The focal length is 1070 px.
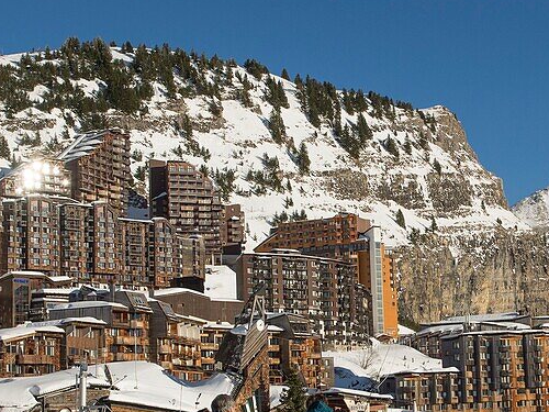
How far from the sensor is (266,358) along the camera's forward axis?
245ft

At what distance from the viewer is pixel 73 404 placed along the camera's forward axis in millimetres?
52694

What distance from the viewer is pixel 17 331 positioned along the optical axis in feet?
252

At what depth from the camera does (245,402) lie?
59.9 metres

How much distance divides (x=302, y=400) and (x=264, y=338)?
37.1ft

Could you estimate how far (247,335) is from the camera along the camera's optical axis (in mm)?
74195

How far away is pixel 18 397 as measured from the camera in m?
55.2

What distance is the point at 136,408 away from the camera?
5549cm

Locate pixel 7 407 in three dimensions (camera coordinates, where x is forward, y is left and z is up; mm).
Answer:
(53844, 13133, -9957)

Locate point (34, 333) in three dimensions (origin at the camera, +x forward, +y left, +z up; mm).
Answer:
(76857, 16789, -9020)

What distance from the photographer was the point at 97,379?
5372cm

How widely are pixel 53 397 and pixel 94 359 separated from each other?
2609 cm

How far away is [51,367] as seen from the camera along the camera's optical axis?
76928mm

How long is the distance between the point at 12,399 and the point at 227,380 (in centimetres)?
1386

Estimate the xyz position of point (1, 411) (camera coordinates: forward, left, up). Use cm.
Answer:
(5328, 1326, -1007)
